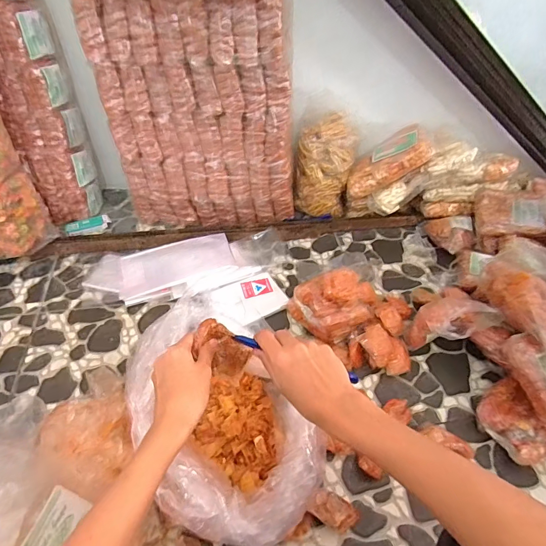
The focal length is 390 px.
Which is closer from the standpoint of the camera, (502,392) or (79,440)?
(79,440)

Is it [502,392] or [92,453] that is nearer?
[92,453]

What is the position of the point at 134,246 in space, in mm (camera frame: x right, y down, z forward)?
(-385, -75, 1070)

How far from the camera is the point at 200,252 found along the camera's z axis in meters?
1.020

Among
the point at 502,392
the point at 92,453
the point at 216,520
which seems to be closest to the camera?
the point at 216,520

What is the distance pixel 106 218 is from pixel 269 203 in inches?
18.86

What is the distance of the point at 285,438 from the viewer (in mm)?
692

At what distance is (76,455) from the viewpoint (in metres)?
0.588

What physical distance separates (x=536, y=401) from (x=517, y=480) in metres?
0.143

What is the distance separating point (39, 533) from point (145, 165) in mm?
807

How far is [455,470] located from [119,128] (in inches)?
37.95

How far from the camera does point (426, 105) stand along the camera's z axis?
1050 mm

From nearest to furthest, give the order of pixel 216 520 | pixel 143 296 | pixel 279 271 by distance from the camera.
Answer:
pixel 216 520, pixel 143 296, pixel 279 271

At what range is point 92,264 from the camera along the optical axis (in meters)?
1.021

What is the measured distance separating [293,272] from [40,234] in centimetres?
66.5

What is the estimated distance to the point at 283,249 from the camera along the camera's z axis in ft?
3.580

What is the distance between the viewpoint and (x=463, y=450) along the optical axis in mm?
707

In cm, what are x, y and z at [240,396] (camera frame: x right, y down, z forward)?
(-6.1, 23.4, 72.9)

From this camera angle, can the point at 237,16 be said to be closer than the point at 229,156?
Yes

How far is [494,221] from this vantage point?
100.5cm

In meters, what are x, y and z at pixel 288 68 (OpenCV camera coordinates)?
(0.036, -0.465, 0.876)

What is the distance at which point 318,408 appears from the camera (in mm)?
367

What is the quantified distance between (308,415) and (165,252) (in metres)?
0.746
